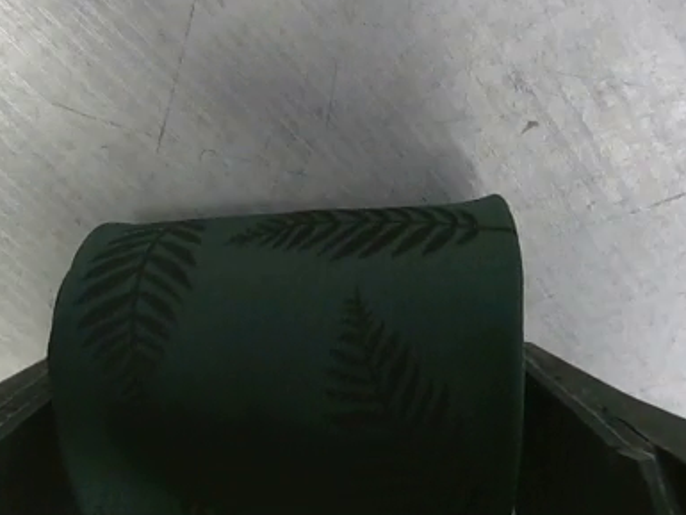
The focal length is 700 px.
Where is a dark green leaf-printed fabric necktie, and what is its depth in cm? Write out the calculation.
Pixel: (291, 389)
Edges: (60, 426), (521, 405)
Apparent size = sqrt((521 - 60)**2 + (426 - 405)**2) = 461 px
True size ~ 6.4 cm
Depth = focal length * true size / apparent size = 700 * 6.4 / 461 = 9.7 cm
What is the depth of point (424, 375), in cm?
9.5
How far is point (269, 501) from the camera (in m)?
0.098
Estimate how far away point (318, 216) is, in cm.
11.2
